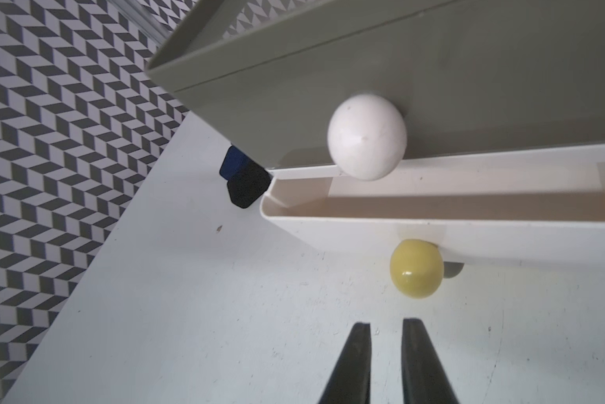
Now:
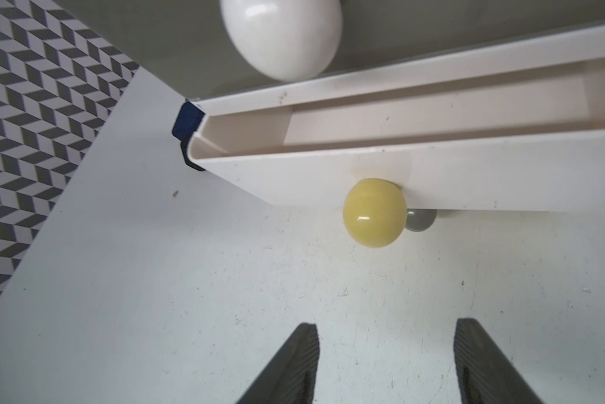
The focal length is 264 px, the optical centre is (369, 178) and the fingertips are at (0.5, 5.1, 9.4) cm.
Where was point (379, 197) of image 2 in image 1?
[421, 255]
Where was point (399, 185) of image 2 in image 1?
[436, 244]
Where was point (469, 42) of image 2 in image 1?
[499, 147]
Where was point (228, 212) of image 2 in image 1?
[267, 248]
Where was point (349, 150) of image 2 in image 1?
[400, 220]
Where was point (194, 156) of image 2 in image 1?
[265, 214]
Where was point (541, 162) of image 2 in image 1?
[558, 236]
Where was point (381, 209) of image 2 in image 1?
[423, 266]
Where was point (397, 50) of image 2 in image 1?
[442, 148]
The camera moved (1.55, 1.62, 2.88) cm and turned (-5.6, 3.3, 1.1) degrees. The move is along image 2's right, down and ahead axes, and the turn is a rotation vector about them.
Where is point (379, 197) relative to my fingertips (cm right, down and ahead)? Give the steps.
Match in image 1: (421, 255)
Lens distortion: small, but non-square pixels can throw off triangulation
Depth ≈ 11.3 cm
Right of the camera = (x − centre x) × depth / focal length = (379 − 369) × 11.3 / 264 = 0.4 cm
Down from the camera = (y − centre y) × depth / focal length = (197 − 178) × 11.3 / 264 = 0.8 cm
From the fingertips = (right, down, depth) − fingertips = (0.4, 0.8, 11.3) − (0.5, 5.1, 9.4) = (-0.1, -4.3, 1.9) cm
Between the fingers? no
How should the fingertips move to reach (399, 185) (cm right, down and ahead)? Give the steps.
Match in image 1: (436, 244)
Lens distortion: small, but non-square pixels can throw off triangulation
Depth ≈ 12.2 cm
Right of the camera = (x − centre x) × depth / focal length = (399 − 369) × 12.2 / 264 = 1.4 cm
Down from the camera = (y − centre y) × depth / focal length = (185 − 178) × 12.2 / 264 = 0.3 cm
From the fingertips = (right, down, depth) − fingertips = (1.4, 0.3, 12.2) − (0.5, 5.1, 9.4) = (0.9, -4.8, 2.8) cm
Between the fingers? no
